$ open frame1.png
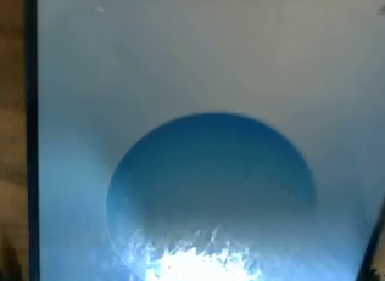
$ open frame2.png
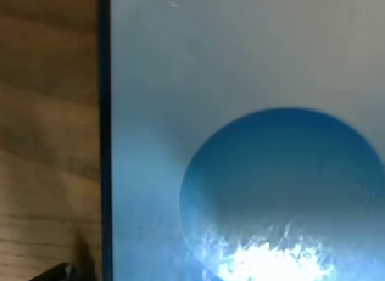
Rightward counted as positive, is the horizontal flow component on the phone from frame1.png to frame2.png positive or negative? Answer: positive
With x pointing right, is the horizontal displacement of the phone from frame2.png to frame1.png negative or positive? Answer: negative
